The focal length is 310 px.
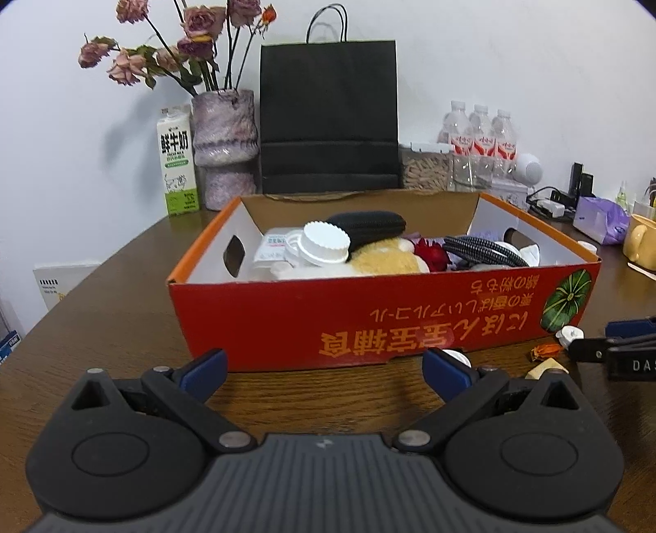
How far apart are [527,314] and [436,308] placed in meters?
0.085

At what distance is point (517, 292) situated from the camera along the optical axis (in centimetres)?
18.2

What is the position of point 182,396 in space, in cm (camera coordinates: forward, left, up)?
(7.6, 4.1, -3.5)

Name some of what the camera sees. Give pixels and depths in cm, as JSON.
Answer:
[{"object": "black paper bag", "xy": [328, 119], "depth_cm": 51.6}, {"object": "milk carton", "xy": [178, 164], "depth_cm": 55.9}, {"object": "red cardboard box", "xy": [369, 323], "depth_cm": 18.3}]

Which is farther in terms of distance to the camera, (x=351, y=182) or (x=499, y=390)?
(x=351, y=182)

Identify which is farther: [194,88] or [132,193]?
[132,193]

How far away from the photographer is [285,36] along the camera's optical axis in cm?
52.0

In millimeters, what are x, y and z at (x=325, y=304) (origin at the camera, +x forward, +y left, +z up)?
(173, 0, -17)

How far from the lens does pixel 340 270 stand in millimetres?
220

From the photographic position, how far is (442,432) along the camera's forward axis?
2.45 inches

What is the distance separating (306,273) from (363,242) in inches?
2.66

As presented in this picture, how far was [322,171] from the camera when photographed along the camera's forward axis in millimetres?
557

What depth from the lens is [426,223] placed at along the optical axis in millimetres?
399

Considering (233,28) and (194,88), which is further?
(194,88)

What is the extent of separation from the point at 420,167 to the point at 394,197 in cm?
22.4

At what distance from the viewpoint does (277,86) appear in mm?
488

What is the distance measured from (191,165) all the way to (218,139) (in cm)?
10.1

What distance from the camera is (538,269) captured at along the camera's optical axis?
17.4 cm
